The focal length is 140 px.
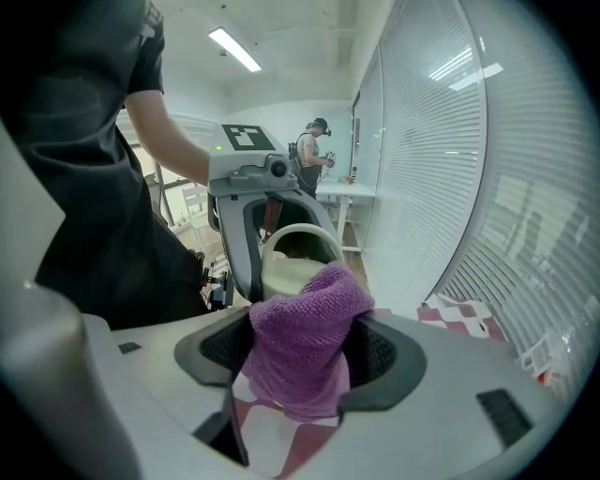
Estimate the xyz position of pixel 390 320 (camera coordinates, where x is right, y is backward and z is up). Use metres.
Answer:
(0.053, -0.066, -0.048)

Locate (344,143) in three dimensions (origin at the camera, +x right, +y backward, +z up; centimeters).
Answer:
(100.3, -267.0, 201.7)

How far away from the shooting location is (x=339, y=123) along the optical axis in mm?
2489

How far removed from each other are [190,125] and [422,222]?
13.599 ft

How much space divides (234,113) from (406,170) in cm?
417.8

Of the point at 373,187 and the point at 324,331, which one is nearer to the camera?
the point at 324,331

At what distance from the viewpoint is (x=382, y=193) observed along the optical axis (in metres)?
1.148

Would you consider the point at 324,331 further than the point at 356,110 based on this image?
No

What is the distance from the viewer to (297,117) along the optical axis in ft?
8.634

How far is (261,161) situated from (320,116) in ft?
11.541

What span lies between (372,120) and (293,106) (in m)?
2.233

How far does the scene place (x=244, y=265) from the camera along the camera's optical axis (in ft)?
0.281

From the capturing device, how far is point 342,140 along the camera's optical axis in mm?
2642

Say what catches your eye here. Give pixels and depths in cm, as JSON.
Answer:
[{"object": "purple cloth", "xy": [302, 338], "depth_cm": 7.0}, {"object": "container", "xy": [295, 267], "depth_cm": 9.6}]

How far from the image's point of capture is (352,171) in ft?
9.499

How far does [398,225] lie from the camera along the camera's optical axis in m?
0.841

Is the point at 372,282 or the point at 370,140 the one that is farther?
the point at 370,140

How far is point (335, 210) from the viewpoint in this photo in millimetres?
2406
